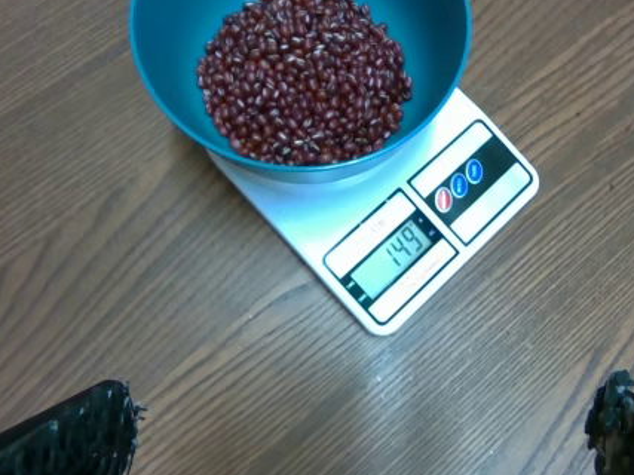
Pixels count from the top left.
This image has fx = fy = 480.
Compute the norm of the vector from point (612, 239) to the bowl located at (177, 60). In cm, please. A rough figure will do. Answer in JSON. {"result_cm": 29}
Compute the norm of the vector from the scale located at (406, 245) to point (557, 8). In cm, please. A rough figure will do. Answer in JSON. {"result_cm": 23}
Compute the norm of the vector from point (346, 256) to point (162, 361). In cm, please. A rough figure will do. Answer in JSON. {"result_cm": 13}
Compute the norm of the vector from point (266, 423) to point (77, 156). In cm, please. A rough figure will do. Answer in JSON. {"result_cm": 21}
What's the distance from my viewpoint to the scale located at (406, 245) in cm? A rough figure will do. Answer in JSON. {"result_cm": 29}
